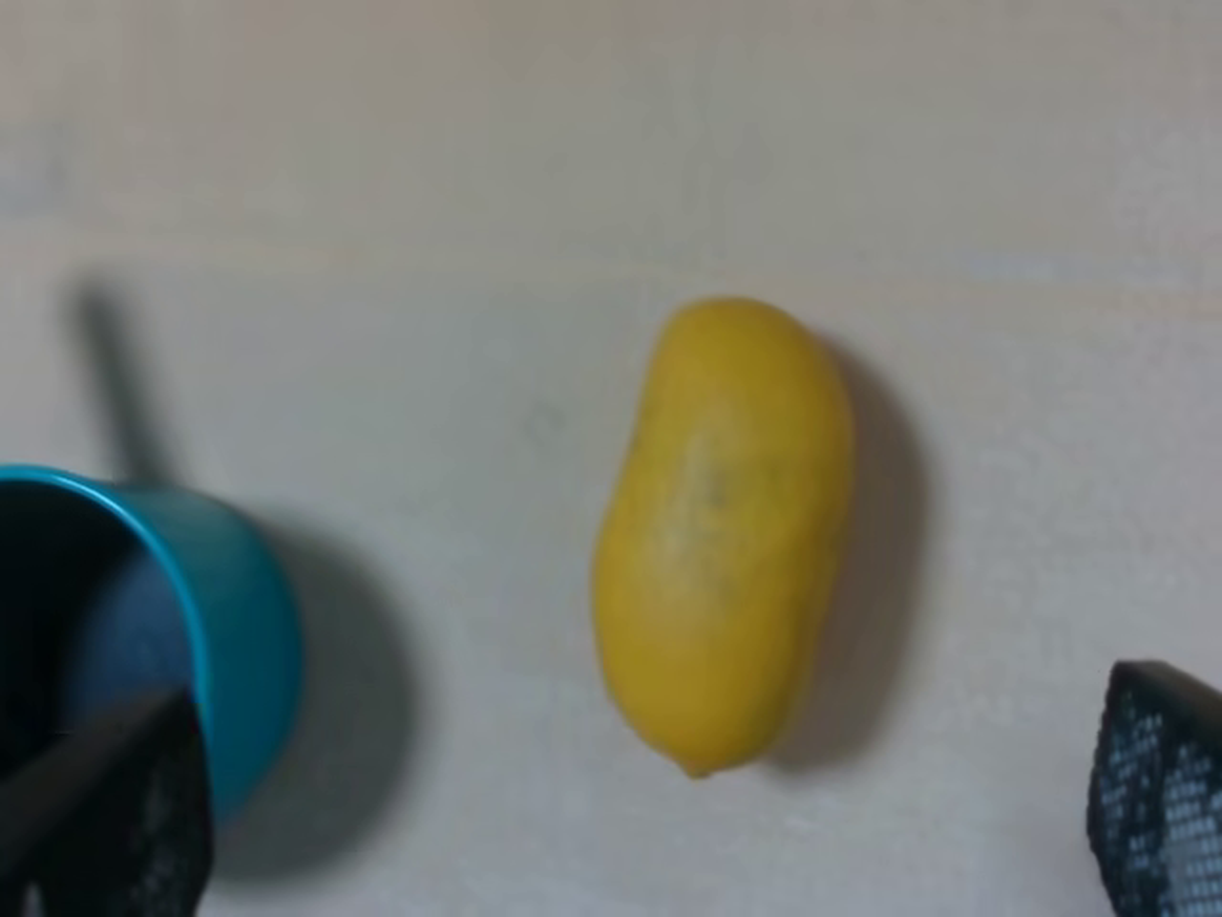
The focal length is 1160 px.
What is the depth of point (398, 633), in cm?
34.7
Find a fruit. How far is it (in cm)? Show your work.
Pixel: (728, 514)
Edges: (661, 751), (786, 316)
Size in the image = sqrt((786 - 661)^2 + (751 - 316)^2) = 453 px
True size ≈ 11.2 cm
Distance from the camera = focal length * true size / size in the image = 1160 * 11.2 / 453 = 28.7 cm
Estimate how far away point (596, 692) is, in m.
0.34
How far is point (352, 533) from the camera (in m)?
0.35
